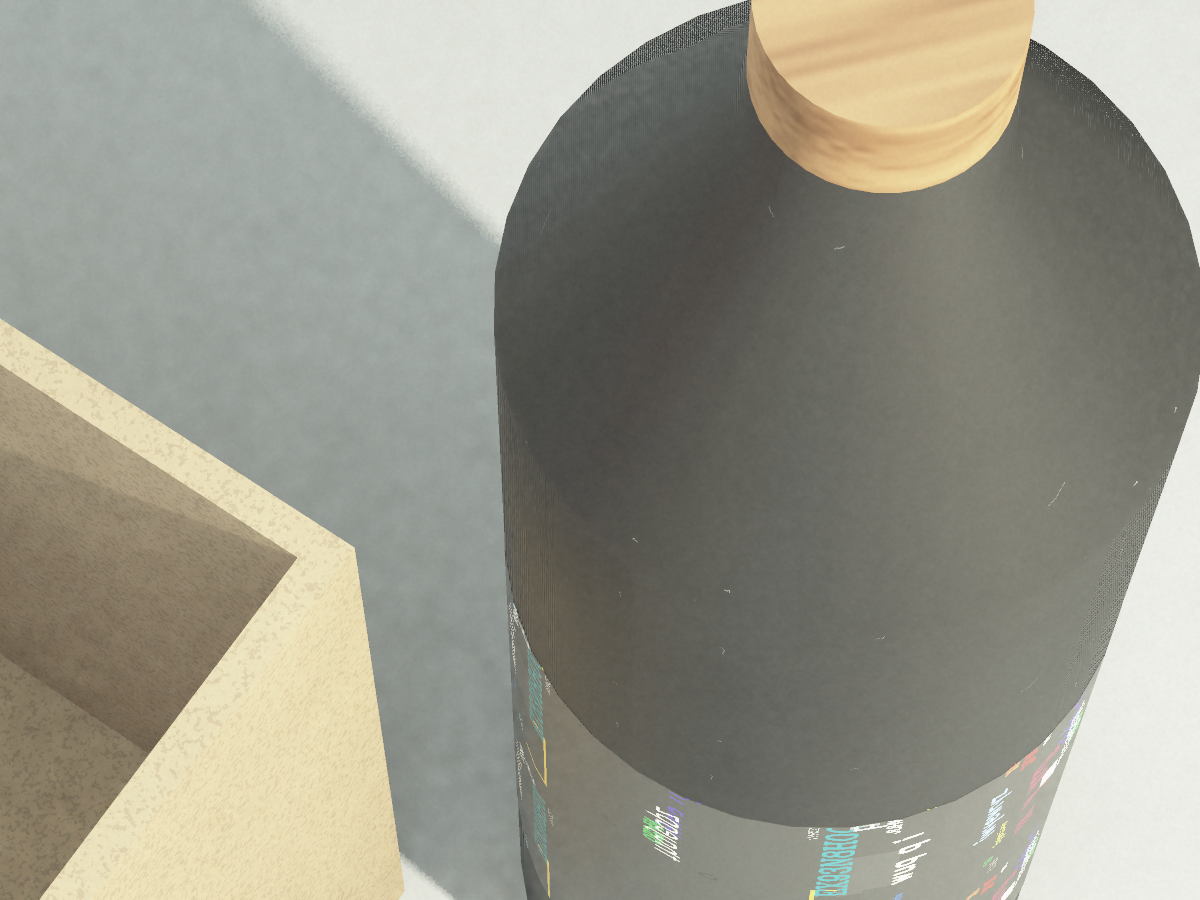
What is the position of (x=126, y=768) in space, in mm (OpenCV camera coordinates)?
(-83, 56, 726)

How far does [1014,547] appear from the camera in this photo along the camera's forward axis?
19.22 inches

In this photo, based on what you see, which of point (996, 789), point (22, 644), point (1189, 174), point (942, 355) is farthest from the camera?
point (1189, 174)

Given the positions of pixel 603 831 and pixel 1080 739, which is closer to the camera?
pixel 603 831

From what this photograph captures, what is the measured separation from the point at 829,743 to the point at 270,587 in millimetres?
95

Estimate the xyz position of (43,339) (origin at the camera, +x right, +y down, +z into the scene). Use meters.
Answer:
(-0.103, -0.020, 0.760)

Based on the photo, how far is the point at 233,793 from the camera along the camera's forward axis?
0.579m

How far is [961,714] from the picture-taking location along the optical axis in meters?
0.528

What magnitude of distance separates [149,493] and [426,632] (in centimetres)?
16.3

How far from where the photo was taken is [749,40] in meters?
0.443

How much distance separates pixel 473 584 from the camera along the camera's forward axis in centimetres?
74.2

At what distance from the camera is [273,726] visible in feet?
1.897

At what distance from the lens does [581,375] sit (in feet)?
1.607

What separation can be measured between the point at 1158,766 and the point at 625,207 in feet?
0.920

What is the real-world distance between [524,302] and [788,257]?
5.2 cm

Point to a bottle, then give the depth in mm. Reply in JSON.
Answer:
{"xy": [826, 449], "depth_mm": 474}

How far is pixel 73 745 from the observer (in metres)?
0.727

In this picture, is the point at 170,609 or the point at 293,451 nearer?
the point at 170,609
